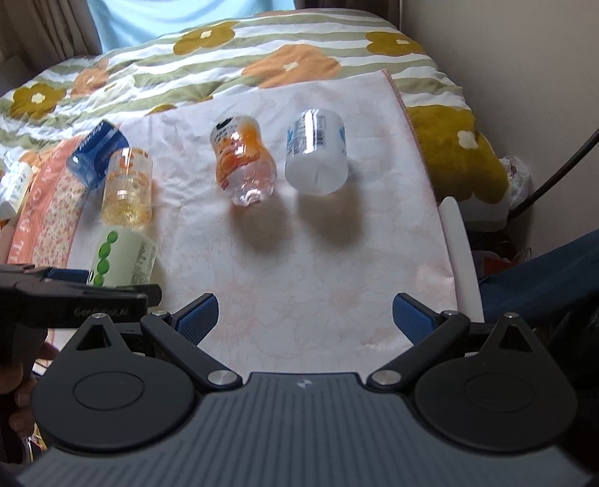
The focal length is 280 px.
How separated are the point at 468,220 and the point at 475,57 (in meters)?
0.624

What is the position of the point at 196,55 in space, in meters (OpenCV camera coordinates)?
(-0.378, -0.623, 0.800)

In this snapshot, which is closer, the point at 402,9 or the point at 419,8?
the point at 419,8

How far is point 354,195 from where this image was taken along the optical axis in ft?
0.928

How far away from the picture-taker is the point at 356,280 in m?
0.242

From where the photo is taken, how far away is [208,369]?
0.197ft

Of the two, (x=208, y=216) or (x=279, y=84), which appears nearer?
(x=208, y=216)

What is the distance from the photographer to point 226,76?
2.373 ft

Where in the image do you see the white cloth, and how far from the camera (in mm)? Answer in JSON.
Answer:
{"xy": [299, 262], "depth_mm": 254}

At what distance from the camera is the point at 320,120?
261mm

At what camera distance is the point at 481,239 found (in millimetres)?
589

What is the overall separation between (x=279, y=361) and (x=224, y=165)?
180 millimetres

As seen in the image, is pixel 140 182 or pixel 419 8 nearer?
pixel 140 182

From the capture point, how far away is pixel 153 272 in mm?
257

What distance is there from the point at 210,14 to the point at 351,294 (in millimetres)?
1577

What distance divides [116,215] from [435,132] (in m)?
0.525

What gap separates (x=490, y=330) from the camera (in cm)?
7.7

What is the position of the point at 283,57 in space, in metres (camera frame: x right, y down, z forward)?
(-0.061, -0.533, 0.743)
